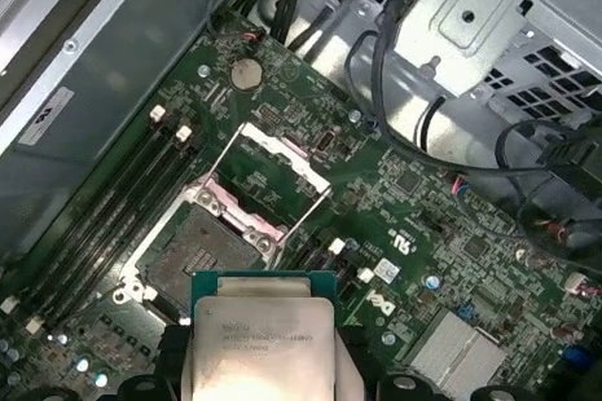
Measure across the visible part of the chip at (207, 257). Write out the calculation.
Actual span: about 5.7 cm
Endpoints: (172, 303), (228, 230)
Span in pixels = sqrt((228 - 172)^2 + (303 - 230)^2) = 92 px
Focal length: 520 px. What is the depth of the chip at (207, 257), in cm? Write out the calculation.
Distance from the camera = focal length * actual span / span in pixels = 520 * 5.7 / 92 = 32.2 cm
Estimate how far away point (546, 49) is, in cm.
26.1
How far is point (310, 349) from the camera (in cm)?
15.4
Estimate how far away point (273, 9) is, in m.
0.35
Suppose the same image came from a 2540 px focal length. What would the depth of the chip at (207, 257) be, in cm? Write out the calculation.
Distance from the camera = focal length * actual span / span in pixels = 2540 * 5.7 / 92 = 157.4 cm
